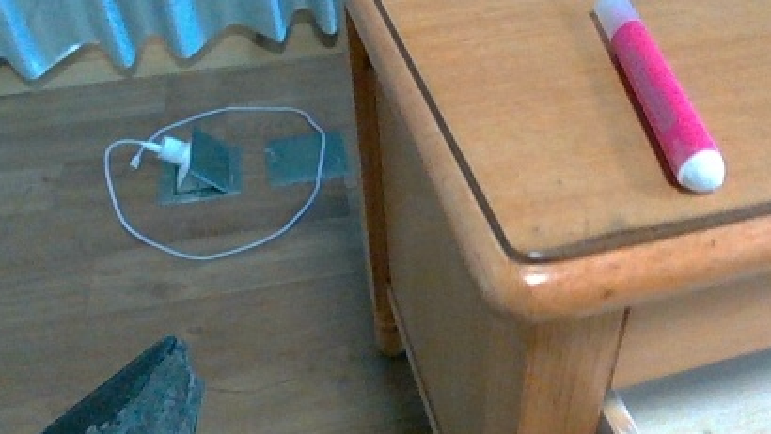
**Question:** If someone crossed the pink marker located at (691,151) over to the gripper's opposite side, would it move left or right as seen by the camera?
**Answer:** Left

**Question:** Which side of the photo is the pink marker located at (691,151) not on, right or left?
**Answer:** Left

